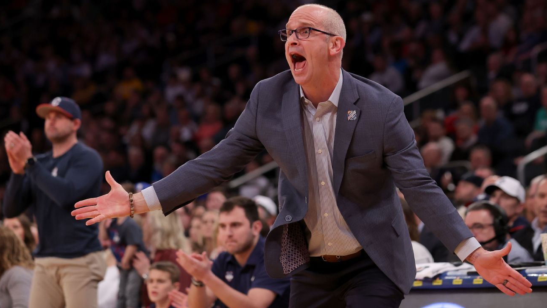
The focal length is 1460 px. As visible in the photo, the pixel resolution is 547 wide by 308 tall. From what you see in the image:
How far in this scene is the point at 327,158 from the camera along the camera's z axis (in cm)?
641

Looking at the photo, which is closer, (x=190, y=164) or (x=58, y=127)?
(x=190, y=164)

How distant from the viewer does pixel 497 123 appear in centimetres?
1905

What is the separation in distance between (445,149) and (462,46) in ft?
12.3

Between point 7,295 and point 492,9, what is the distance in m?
12.3

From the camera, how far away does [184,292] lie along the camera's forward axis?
509 inches

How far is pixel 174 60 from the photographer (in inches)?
1186

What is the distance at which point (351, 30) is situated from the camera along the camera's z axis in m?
25.9

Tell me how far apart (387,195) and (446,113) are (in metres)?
15.1

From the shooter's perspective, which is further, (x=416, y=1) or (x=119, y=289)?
(x=416, y=1)

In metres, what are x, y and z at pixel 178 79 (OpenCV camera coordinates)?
(-1.84, -1.44, 28.34)

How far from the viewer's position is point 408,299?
9.45 m

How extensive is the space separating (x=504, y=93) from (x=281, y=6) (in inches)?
368

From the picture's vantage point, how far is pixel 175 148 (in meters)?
23.3

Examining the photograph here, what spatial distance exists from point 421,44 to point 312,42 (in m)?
16.7

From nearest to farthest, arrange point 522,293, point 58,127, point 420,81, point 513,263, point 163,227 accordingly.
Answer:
point 522,293
point 513,263
point 58,127
point 163,227
point 420,81

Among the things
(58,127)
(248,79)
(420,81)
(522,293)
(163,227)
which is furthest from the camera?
(248,79)

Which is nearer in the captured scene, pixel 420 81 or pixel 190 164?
pixel 190 164

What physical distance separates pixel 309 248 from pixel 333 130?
56cm

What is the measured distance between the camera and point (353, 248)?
6406 millimetres

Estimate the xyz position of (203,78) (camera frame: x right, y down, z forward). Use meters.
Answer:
(-1.32, -1.42, 27.52)

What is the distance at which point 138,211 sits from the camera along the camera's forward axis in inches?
246

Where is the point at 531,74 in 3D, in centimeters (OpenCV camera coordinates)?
(364, -113, 2055)
